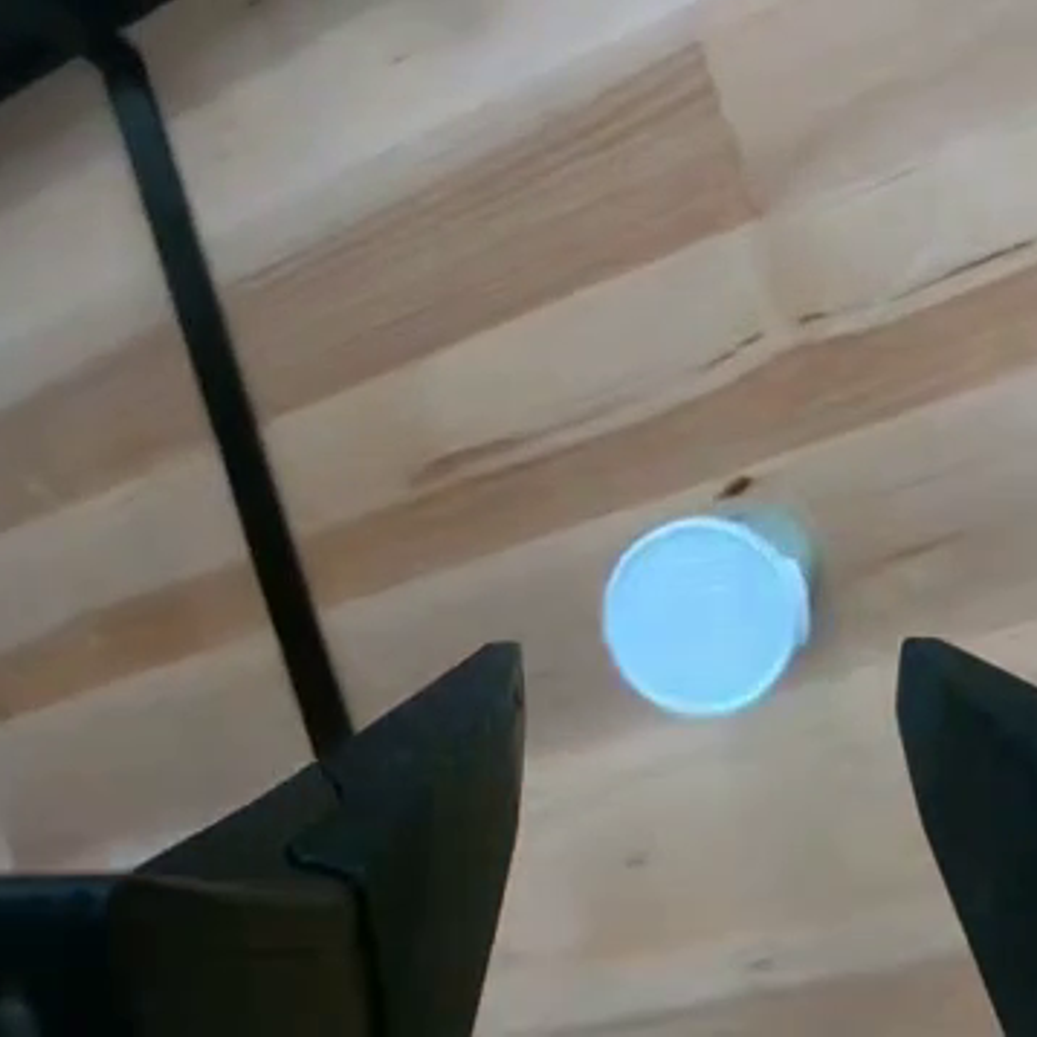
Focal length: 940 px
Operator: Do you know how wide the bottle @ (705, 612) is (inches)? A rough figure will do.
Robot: 1in
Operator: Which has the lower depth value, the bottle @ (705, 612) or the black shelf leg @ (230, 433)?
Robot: The bottle
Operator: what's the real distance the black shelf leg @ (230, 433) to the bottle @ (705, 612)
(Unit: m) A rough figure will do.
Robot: 0.14m
